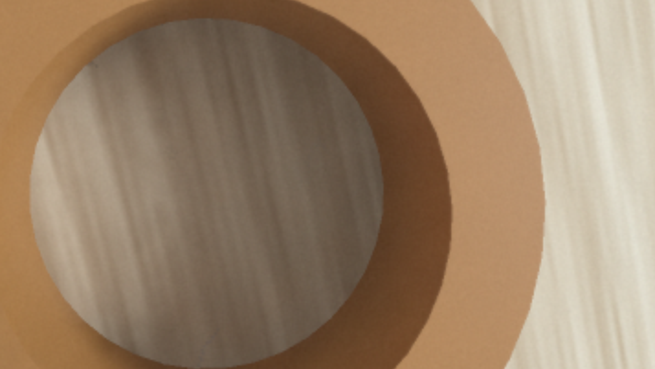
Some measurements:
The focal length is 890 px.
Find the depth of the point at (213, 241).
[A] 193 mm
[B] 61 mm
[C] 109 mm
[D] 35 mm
A
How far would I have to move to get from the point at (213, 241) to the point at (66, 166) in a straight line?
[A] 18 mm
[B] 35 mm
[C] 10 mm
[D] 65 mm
B
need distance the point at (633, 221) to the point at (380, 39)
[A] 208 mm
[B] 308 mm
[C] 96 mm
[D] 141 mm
C
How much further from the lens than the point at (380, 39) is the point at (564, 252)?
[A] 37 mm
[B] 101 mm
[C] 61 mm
C
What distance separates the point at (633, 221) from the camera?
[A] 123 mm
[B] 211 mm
B
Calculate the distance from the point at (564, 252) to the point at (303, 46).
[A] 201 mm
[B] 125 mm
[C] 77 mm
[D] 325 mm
C
